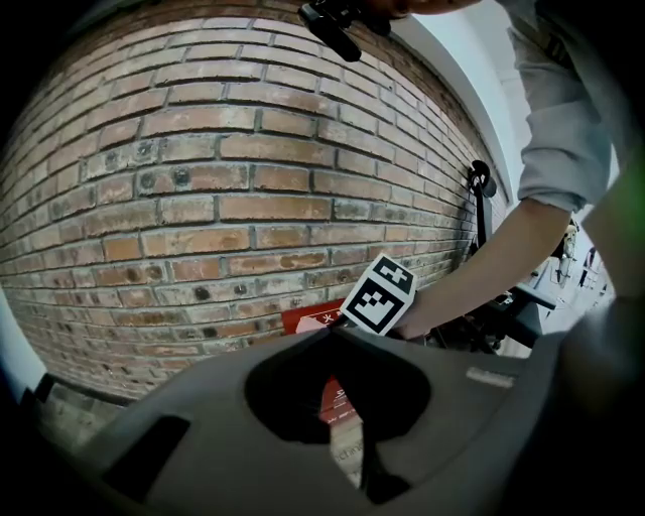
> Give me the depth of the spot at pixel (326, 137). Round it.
about 28 centimeters
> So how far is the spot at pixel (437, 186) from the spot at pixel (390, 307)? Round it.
about 61 centimeters
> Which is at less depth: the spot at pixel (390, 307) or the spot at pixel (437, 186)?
the spot at pixel (390, 307)
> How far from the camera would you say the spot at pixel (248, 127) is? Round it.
about 22 centimeters
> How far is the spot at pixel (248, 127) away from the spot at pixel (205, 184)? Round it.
about 14 centimeters
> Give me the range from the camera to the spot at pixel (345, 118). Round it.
about 28 centimeters
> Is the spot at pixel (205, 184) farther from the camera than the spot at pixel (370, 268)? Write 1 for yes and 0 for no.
1
